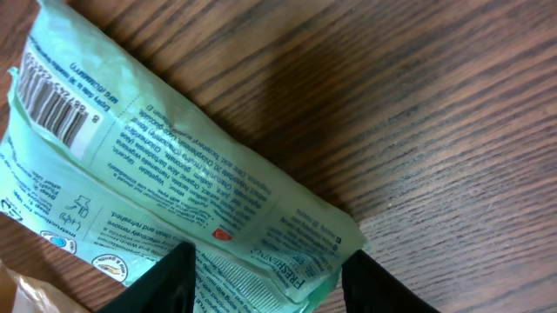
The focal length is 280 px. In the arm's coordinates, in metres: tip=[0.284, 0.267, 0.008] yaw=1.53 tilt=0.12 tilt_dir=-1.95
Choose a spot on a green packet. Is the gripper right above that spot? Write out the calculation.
Green packet: pixel (130, 179)
Going straight down, the gripper lands at: (275, 258)
Gap right in the picture ≈ -0.039 m
Gap up in the picture ≈ 0.032 m
Picture right, in the arm's axes = (cos(yaw), sin(yaw)) = (cos(1.53), sin(1.53)) = (0.041, 0.999)
Picture up, in the arm's axes = (-sin(yaw), cos(yaw)) = (-0.999, 0.041)
Move = gap right × picture right + gap up × picture up = -0.039 × (0.041, 0.999) + 0.032 × (-0.999, 0.041) = (-0.034, -0.038) m
Target = tip + move = (0.284, 0.267) + (-0.034, -0.038) = (0.250, 0.229) m
Distance to move = √((-0.034)² + (-0.038)²) = 0.051 m
Lined up (within 0.02 m)? 0.051 ≥ 0.02, so no
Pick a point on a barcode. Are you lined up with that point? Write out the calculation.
Barcode: pixel (57, 111)
Going straight down, the gripper lands at: (275, 258)
Gap right in the picture ≈ -0.057 m
Gap up in the picture ≈ 0.051 m
Picture right, in the arm's axes = (cos(yaw), sin(yaw)) = (cos(1.53), sin(1.53)) = (0.041, 0.999)
Picture up, in the arm's axes = (-sin(yaw), cos(yaw)) = (-0.999, 0.041)
Move = gap right × picture right + gap up × picture up = -0.057 × (0.041, 0.999) + 0.051 × (-0.999, 0.041) = (-0.053, -0.055) m
Target = tip + move = (0.284, 0.267) + (-0.053, -0.055) = (0.231, 0.212) m
Distance to move = √((-0.053)² + (-0.055)²) = 0.076 m
Lined up (within 0.02 m)? 0.076 ≥ 0.02, so no
